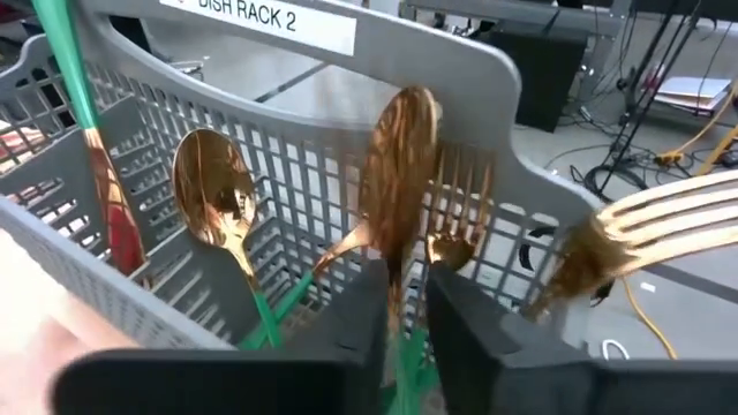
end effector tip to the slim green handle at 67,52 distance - 21.5 cm
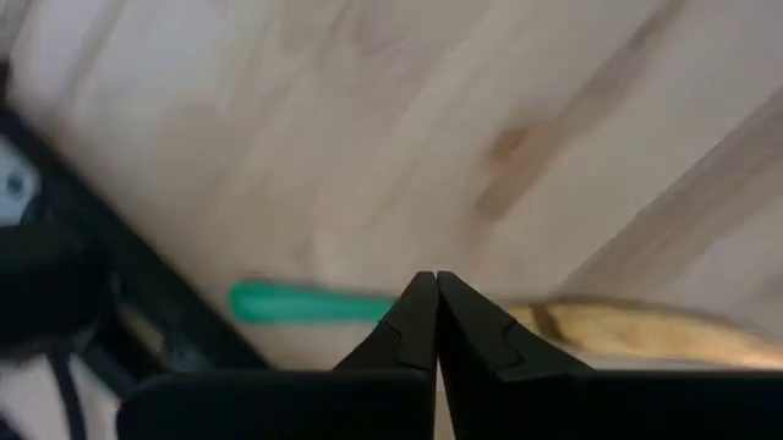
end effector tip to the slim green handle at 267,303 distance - 10.9 cm
